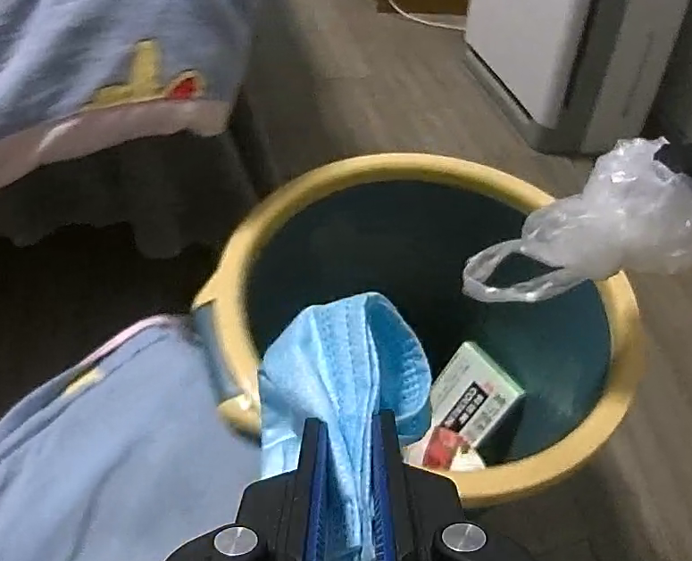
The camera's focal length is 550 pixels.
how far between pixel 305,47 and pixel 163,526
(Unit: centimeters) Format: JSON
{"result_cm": 109.5}

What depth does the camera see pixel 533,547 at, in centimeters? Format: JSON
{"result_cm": 46.0}

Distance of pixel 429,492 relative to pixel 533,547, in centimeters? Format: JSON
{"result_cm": 46.0}

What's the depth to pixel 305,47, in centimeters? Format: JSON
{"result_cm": 113.4}

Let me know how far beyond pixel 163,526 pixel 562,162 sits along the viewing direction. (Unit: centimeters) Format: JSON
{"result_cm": 64.7}

